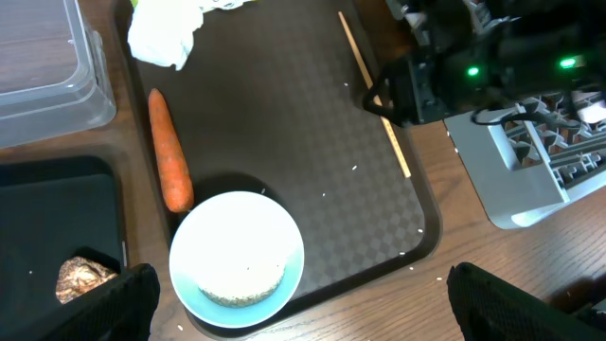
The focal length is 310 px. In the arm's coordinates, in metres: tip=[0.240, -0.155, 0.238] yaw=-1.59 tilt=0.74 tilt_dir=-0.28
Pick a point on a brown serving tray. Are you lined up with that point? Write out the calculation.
Brown serving tray: pixel (280, 138)
Going straight down, the gripper lands at: (250, 258)
Offset right in the image ≈ 0.028 m
Offset up in the image ≈ 0.136 m
Image right, in the arm's axes = (cos(yaw), sin(yaw)) = (cos(-1.59), sin(-1.59)) = (-0.019, -1.000)
Image up, in the arm's axes = (-sin(yaw), cos(yaw)) = (1.000, -0.019)
Move = offset right × image right + offset up × image up = 0.028 × (-0.019, -1.000) + 0.136 × (1.000, -0.019) = (0.135, -0.031) m
Goal = tip + move = (0.240, -0.155) + (0.135, -0.031) = (0.375, -0.186) m
Distance to move = √(0.135² + (-0.031)²) = 0.139 m
Lined up (within 0.02 m)? 0.139 ≥ 0.02, so no
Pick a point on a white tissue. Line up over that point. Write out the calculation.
White tissue: pixel (167, 19)
Going straight down, the gripper lands at: (250, 258)
Offset right in the image ≈ -0.107 m
Offset up in the image ≈ 0.255 m
Image right, in the arm's axes = (cos(yaw), sin(yaw)) = (cos(-1.59), sin(-1.59)) = (-0.019, -1.000)
Image up, in the arm's axes = (-sin(yaw), cos(yaw)) = (1.000, -0.019)
Move = offset right × image right + offset up × image up = -0.107 × (-0.019, -1.000) + 0.255 × (1.000, -0.019) = (0.257, 0.102) m
Goal = tip + move = (0.240, -0.155) + (0.257, 0.102) = (0.497, -0.053) m
Distance to move = √(0.257² + 0.102²) = 0.277 m
Already lined up (within 0.02 m)? 0.277 ≥ 0.02, so no
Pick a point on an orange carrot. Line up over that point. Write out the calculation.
Orange carrot: pixel (175, 181)
Going straight down, the gripper lands at: (250, 258)
Offset right in the image ≈ -0.077 m
Offset up in the image ≈ 0.073 m
Image right, in the arm's axes = (cos(yaw), sin(yaw)) = (cos(-1.59), sin(-1.59)) = (-0.019, -1.000)
Image up, in the arm's axes = (-sin(yaw), cos(yaw)) = (1.000, -0.019)
Move = offset right × image right + offset up × image up = -0.077 × (-0.019, -1.000) + 0.073 × (1.000, -0.019) = (0.074, 0.076) m
Goal = tip + move = (0.240, -0.155) + (0.074, 0.076) = (0.314, -0.079) m
Distance to move = √(0.074² + 0.076²) = 0.106 m
Already lined up (within 0.02 m)? 0.106 ≥ 0.02, so no
